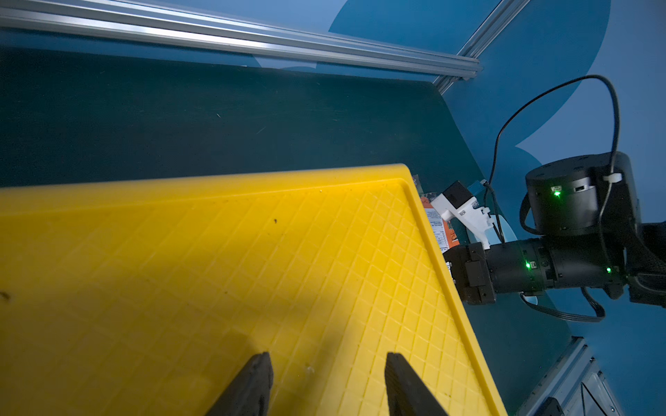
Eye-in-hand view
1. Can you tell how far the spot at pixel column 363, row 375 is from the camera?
roughly 0.108 m
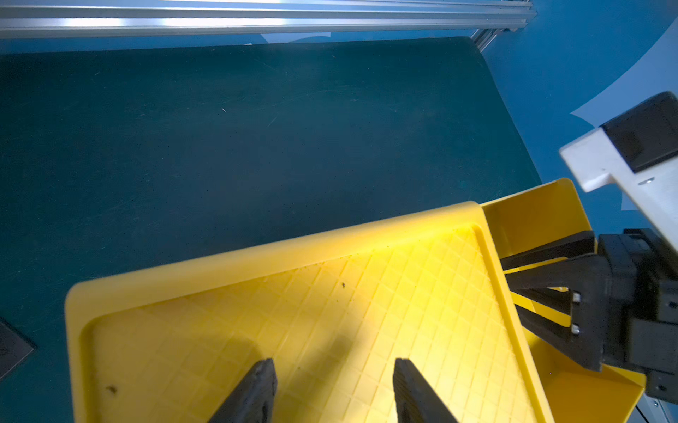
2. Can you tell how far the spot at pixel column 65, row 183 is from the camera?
roughly 0.264 m
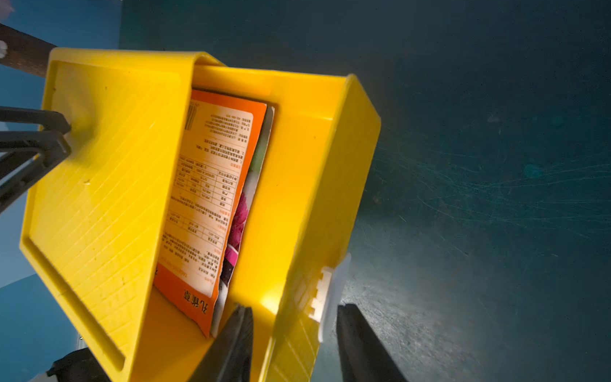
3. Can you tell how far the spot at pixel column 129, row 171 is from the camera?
roughly 0.141 m
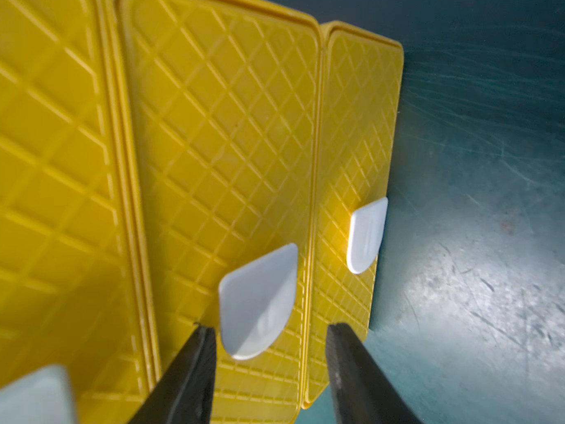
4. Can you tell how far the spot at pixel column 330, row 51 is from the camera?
roughly 0.108 m
